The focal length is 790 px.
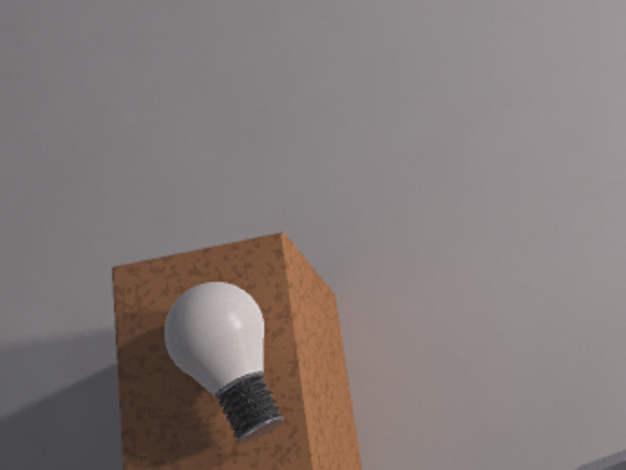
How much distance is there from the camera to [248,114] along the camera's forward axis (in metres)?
0.354

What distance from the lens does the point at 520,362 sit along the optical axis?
11.77 inches

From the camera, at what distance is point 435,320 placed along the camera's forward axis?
310 mm

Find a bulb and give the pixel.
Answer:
(225,353)

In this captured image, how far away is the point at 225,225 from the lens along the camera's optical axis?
1.118 feet

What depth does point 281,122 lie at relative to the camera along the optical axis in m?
0.350

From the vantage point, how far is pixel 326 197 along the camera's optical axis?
33.5 cm

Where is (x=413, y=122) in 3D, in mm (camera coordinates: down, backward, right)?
(-49, -337, 43)

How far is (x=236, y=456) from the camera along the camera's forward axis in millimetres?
223

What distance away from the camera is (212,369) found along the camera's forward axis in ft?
0.685

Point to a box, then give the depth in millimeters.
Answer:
(189,422), 229 millimeters
